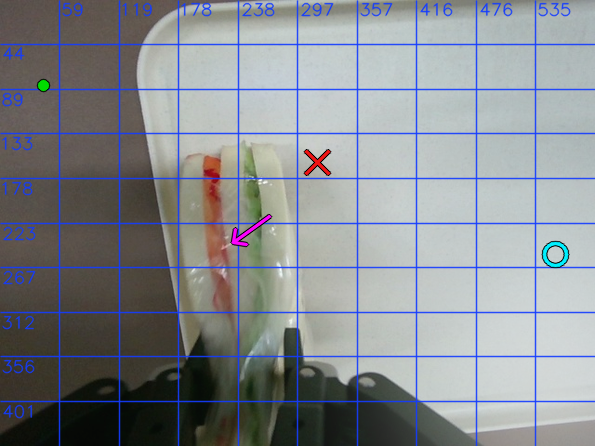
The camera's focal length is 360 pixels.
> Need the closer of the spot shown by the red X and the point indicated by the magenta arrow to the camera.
Closer: the point indicated by the magenta arrow
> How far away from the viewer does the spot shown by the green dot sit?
18.5 cm or so.
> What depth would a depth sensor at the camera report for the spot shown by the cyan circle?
Its depth is about 22.6 cm.
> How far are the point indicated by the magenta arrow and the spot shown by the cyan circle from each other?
About 20.6 cm apart.
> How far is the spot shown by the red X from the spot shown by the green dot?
Just about 14.8 cm.
